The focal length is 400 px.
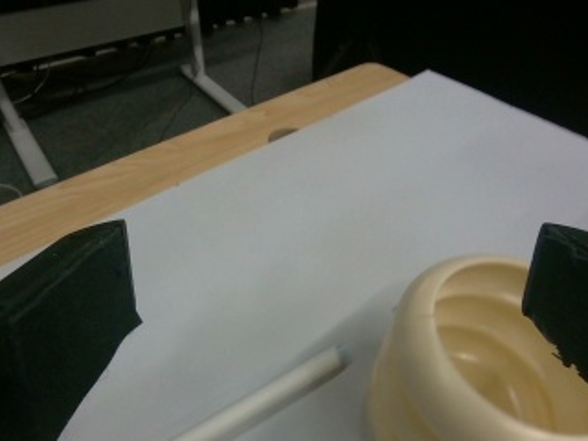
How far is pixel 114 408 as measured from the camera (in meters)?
0.227

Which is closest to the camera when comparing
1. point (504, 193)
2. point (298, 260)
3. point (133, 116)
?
point (298, 260)

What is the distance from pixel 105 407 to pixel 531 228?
355mm

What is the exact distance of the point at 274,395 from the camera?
0.235 metres

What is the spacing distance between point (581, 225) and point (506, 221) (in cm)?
6.9

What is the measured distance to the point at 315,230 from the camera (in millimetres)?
335

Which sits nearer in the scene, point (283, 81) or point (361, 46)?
point (361, 46)

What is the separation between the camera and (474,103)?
0.503 metres

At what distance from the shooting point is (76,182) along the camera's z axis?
1.286ft

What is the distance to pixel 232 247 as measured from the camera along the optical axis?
0.317 m

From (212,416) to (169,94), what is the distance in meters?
1.714

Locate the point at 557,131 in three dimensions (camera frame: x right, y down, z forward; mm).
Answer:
(310, -105, 469)

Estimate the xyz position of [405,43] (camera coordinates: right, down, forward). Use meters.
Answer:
(0.329, -0.525, 1.181)

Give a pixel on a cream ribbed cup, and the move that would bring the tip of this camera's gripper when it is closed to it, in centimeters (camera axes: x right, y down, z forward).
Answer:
(491,368), offset (11.2, 8.3, 13.0)

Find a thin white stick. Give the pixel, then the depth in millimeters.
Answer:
(269, 397), 234 millimeters

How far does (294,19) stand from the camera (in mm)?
2431

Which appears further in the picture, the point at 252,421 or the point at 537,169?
the point at 537,169

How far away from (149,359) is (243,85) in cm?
171.4

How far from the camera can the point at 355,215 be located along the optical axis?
350mm
